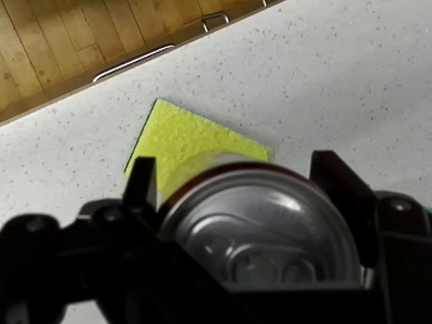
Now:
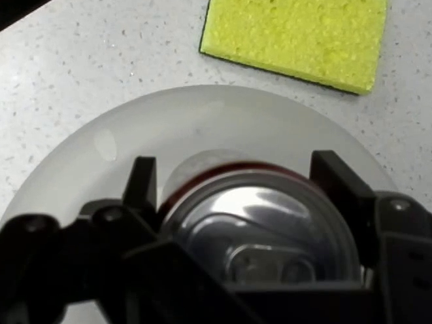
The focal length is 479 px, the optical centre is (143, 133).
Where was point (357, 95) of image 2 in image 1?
hidden
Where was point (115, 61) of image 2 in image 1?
[61, 168]
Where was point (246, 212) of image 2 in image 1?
moved
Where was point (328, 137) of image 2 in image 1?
hidden
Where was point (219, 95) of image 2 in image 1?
hidden
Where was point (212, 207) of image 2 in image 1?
moved
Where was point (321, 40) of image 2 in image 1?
hidden
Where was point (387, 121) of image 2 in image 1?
hidden
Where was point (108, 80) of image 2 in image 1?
[53, 181]
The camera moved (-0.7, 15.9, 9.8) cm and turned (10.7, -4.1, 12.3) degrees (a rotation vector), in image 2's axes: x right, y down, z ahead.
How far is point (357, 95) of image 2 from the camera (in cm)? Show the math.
Match in image 1: hidden, so can't triangulate
Estimated depth: about 31.9 cm
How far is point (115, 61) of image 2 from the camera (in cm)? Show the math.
Match in image 1: (61, 168)
Lens distortion: small
Without the rotation = (61, 168) rotated by (-10.7, 4.1, -12.3) degrees = (113, 273)
Parallax in y = 273 - 61 = 212 px
Pixels from centre = 273 - 133 = 140 px
Depth = (focal length * move down - pixels from centre * move ahead) / parallax = (479 * 15.9 - 140 * 9.8) / 212 = (7616.1 - 1372) / 212 = 6244.1 / 212 = 29.5 cm
